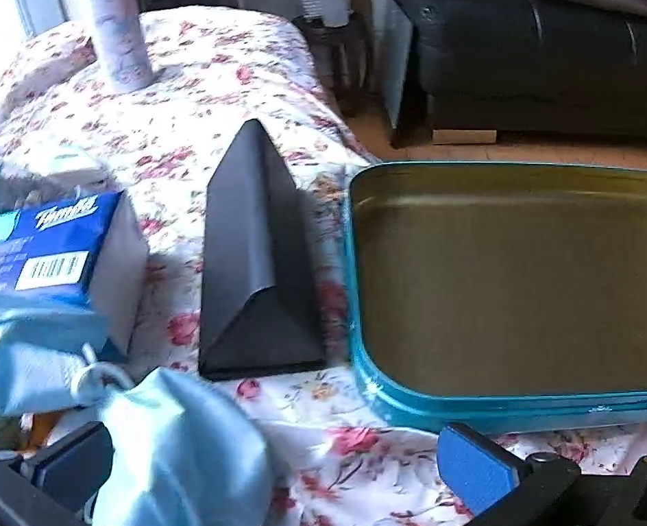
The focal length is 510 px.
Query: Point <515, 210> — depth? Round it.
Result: 0.35 m
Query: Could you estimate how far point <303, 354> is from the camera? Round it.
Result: 0.24 m
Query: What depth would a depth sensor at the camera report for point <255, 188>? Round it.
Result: 0.26 m
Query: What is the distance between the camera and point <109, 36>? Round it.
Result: 0.50 m
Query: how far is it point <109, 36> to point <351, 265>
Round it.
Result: 0.44 m
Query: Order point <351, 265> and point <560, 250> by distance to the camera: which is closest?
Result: Point <351, 265>
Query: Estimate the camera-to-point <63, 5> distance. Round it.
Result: 1.18 m
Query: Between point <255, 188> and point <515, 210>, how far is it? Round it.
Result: 0.20 m
